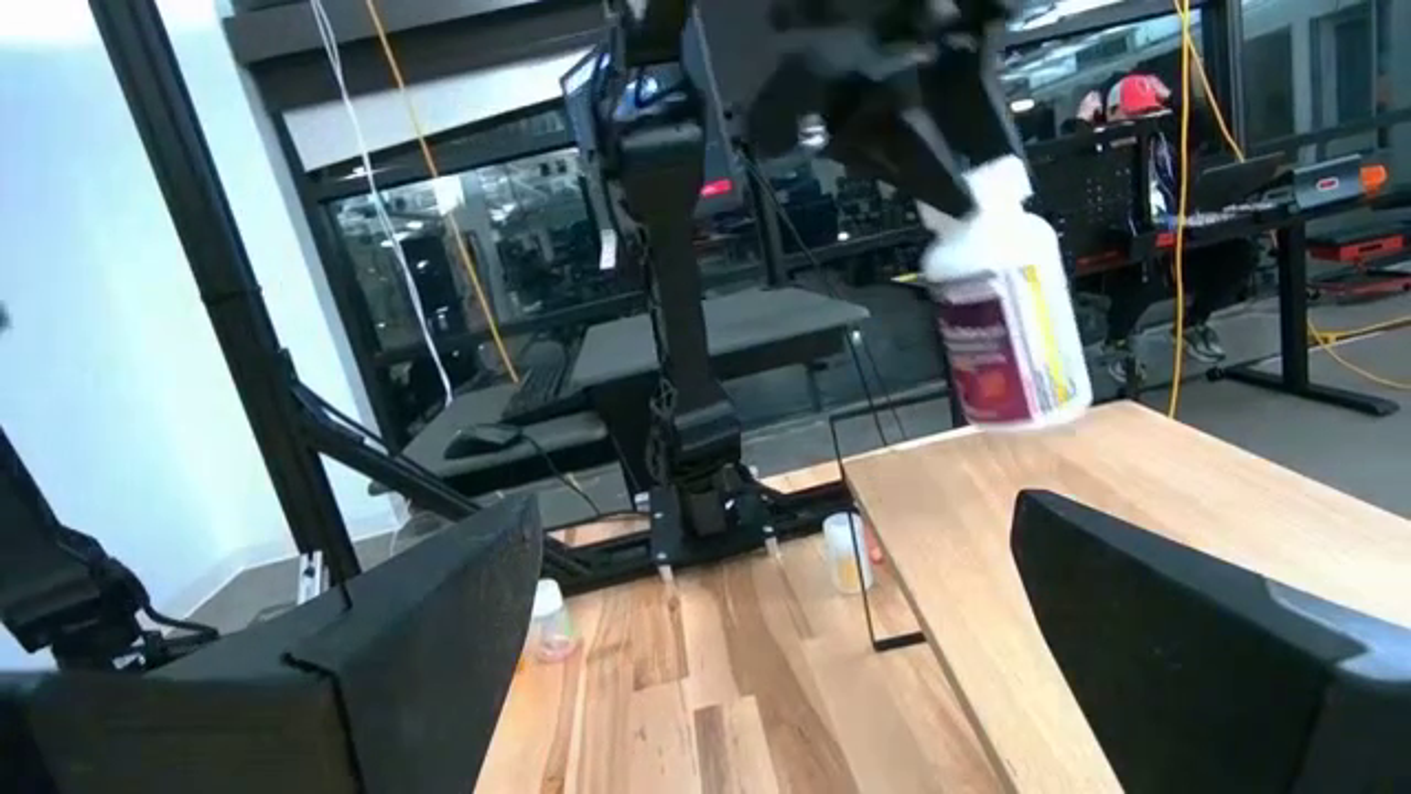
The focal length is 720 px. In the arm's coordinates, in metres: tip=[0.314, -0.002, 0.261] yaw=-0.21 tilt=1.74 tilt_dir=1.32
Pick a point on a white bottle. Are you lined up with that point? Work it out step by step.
White bottle: at (993, 265)
Spot straight below the gripper: below the picture
Offset right in the picture ≈ 0.130 m
Offset up in the picture ≈ 0.257 m
Picture right, in the arm's axes = (cos(yaw), sin(yaw)) = (cos(-0.21), sin(-0.21)) = (0.978, -0.208)
Picture up, in the arm's axes = (-sin(yaw), cos(yaw)) = (0.208, 0.978)
Move = offset right · picture right + offset up · picture up = 0.130 · (0.978, -0.208) + 0.257 · (0.208, 0.978) = (0.181, 0.224) m
New position = tip + move = (0.314, -0.002) + (0.181, 0.224) = (0.495, 0.222) m
Length of the move = √(0.181² + 0.224²) = 0.288 m
Lined up (within 0.02 m)? 0.288 ≥ 0.02, so no
